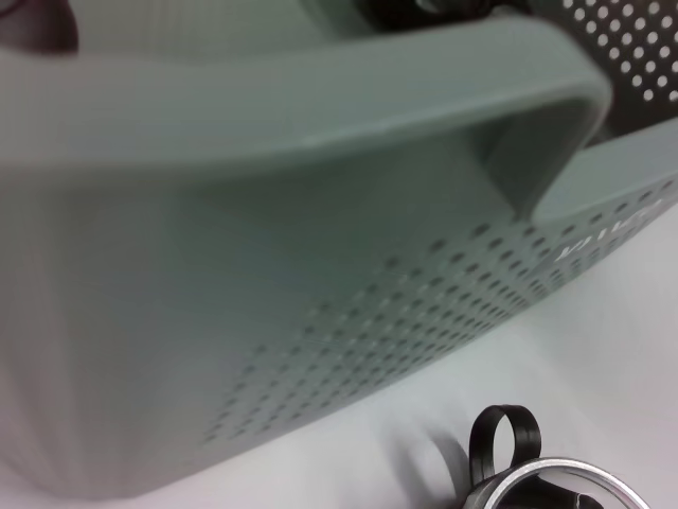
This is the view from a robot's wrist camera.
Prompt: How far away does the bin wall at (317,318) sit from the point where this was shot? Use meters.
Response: about 0.119 meters

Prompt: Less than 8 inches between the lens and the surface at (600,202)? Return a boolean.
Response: true

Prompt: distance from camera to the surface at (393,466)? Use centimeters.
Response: about 23.5 centimeters

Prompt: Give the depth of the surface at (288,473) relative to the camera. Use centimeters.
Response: about 22.3 centimeters

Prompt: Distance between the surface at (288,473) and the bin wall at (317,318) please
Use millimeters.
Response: about 122 millimeters

